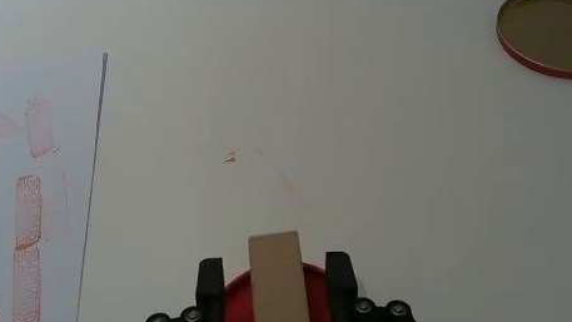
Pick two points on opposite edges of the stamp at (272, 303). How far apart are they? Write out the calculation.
True span: about 1.7 cm
Opposite edges: (253, 305), (307, 301)
Span in pixels = sqrt((307 - 253)^2 + (305 - 301)^2) = 54 px
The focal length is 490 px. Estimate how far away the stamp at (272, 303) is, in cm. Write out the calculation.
Distance from the camera = focal length * true span / span in pixels = 490 * 1.7 / 54 = 15.4 cm
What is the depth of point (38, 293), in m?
0.222
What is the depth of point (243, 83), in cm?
27.2
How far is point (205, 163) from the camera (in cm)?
24.8
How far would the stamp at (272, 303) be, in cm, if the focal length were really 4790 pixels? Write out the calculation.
Distance from the camera = focal length * true span / span in pixels = 4790 * 1.7 / 54 = 150.8 cm
